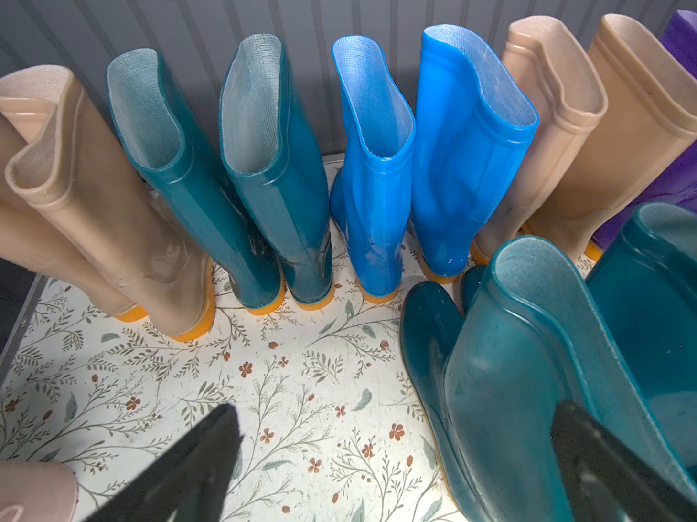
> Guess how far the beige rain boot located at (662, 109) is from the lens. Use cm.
That's 26.8 centimetres.
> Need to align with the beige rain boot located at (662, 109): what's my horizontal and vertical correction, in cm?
Correction is 22.5 centimetres right and 5.5 centimetres up.
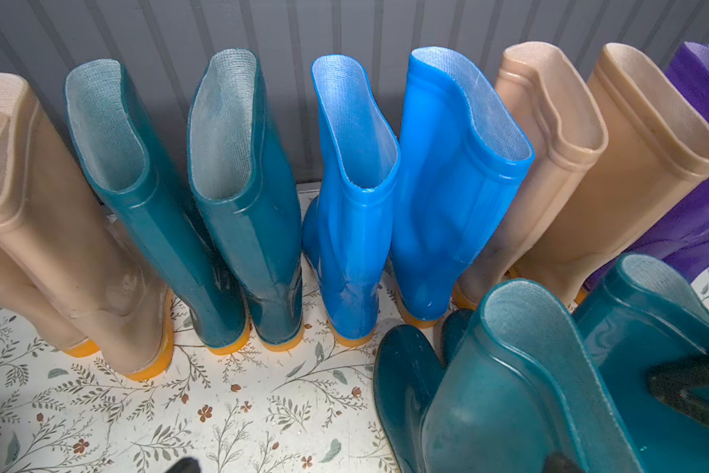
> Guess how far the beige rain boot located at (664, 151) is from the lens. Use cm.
That's 27.1 centimetres.
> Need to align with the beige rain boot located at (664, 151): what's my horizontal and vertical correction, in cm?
Correction is 23.1 centimetres right and 4.6 centimetres up.
